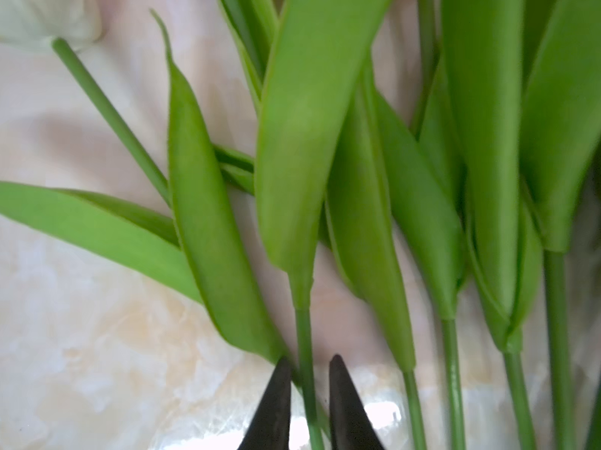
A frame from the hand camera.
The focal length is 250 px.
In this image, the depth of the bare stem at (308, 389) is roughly 0.095 meters.
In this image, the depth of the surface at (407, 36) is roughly 0.091 meters.
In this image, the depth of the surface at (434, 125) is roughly 0.076 meters.
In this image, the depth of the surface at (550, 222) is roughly 0.069 meters.
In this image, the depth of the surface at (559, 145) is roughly 0.064 meters.
